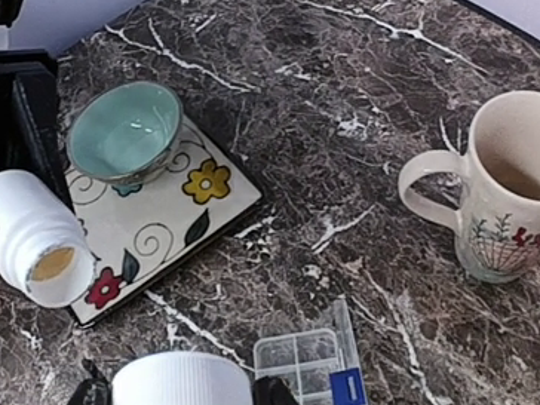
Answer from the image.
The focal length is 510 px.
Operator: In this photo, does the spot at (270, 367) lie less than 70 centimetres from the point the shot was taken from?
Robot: yes
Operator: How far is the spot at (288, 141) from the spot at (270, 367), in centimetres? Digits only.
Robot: 22.9
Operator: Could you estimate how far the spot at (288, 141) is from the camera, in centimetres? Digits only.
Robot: 51.4
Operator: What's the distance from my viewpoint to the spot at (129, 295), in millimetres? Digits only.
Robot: 426
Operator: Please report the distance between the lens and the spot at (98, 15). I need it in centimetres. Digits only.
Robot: 72.3
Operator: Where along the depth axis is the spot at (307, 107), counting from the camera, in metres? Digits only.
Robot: 0.534
